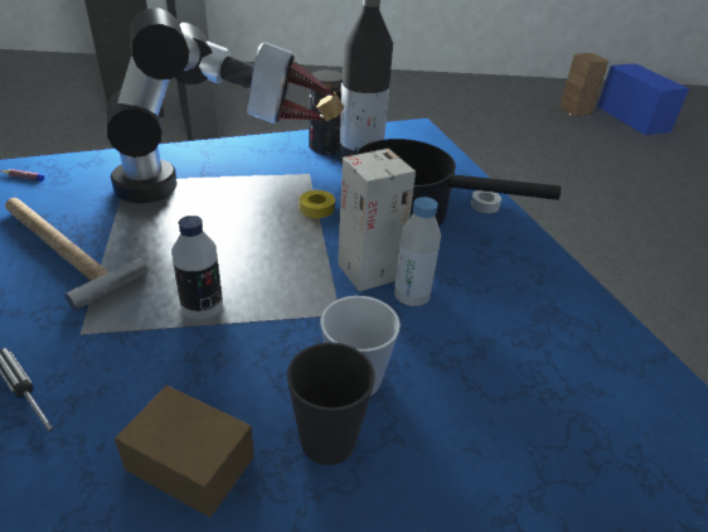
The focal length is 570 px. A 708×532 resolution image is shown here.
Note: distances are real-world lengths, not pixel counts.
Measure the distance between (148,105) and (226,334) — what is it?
1.359 feet

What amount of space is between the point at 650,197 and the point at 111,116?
2483 millimetres

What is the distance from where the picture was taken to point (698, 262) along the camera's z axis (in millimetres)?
2250

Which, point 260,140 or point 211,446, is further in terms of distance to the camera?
point 260,140

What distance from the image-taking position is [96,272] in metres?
0.783

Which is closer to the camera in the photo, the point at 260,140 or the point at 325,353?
the point at 325,353

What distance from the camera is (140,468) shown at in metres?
0.559

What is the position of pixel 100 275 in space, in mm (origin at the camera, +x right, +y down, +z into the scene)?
(-352, 13, 779)

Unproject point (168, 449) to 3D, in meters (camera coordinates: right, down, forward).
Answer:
(-0.177, 0.175, 0.541)

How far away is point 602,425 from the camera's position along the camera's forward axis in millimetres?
660

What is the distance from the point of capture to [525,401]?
680mm

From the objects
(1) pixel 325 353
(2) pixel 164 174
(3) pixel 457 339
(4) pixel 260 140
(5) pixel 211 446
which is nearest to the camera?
(5) pixel 211 446

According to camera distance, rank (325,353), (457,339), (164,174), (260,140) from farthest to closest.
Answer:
1. (260,140)
2. (164,174)
3. (457,339)
4. (325,353)

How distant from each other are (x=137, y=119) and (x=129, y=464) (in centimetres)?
55.1

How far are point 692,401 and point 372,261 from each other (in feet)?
1.406

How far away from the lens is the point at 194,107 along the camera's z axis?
234.5 centimetres

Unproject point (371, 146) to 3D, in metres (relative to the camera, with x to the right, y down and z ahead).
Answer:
(0.030, -0.210, 0.995)

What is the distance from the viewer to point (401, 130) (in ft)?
4.144

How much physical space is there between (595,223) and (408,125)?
1.468 m

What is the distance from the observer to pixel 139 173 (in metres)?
0.958

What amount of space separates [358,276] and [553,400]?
0.983ft

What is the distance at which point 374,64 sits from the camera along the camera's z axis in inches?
38.72
